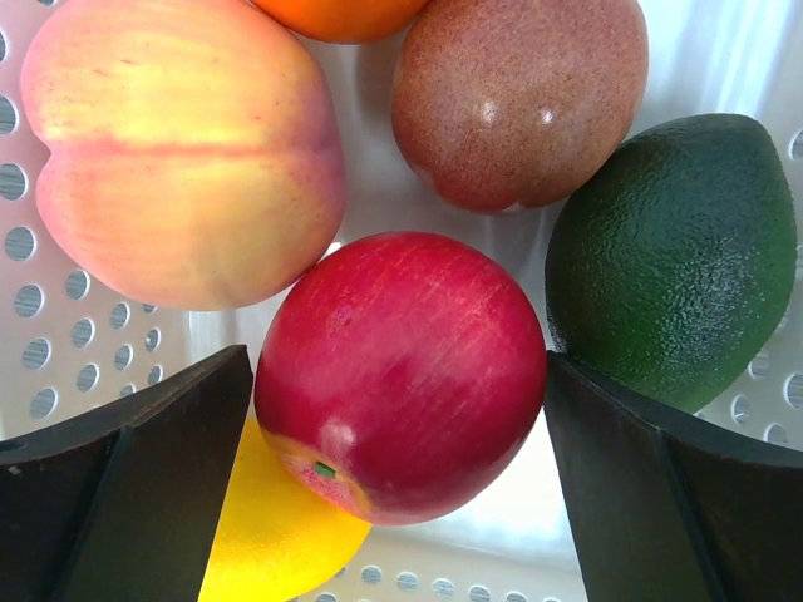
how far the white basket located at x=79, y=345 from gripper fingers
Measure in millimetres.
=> about 93 millimetres
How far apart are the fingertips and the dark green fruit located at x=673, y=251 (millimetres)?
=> about 80 millimetres
